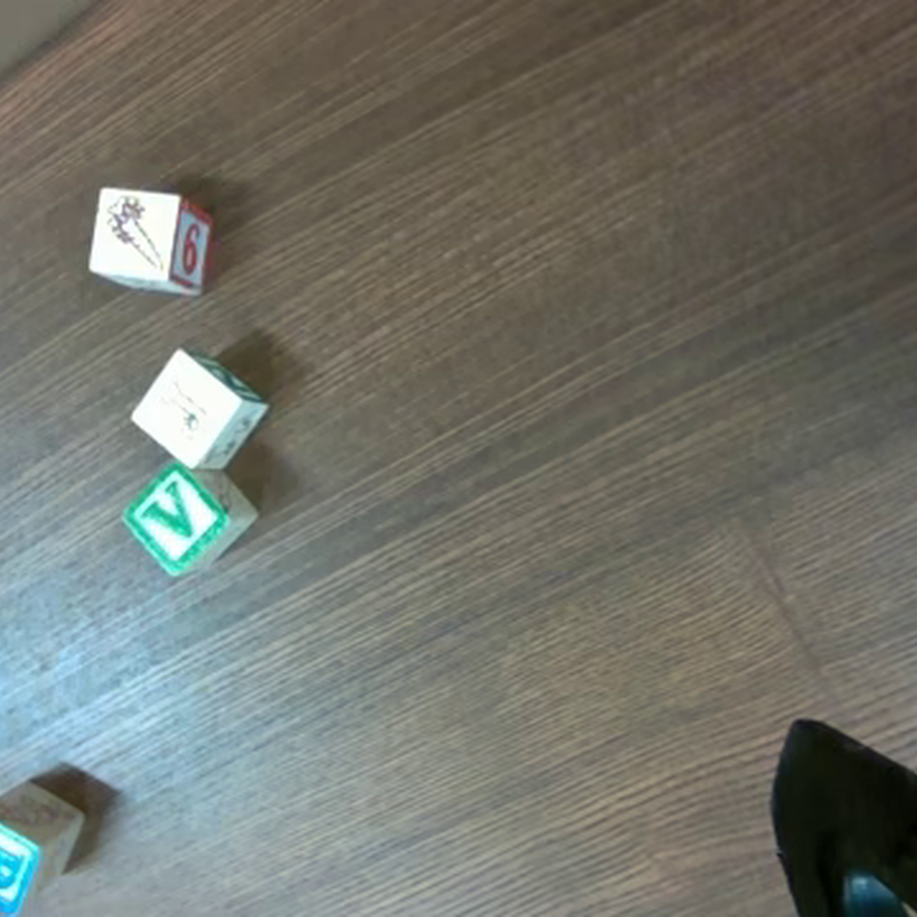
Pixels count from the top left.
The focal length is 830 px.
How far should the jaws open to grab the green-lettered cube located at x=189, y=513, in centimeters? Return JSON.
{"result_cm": 3.5}
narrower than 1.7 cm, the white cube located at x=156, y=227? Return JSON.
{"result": false}
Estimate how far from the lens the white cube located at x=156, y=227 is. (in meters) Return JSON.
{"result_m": 0.280}
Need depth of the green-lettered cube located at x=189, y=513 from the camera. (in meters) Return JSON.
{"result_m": 0.279}
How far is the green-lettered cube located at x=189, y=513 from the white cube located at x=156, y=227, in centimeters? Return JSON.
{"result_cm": 9.8}
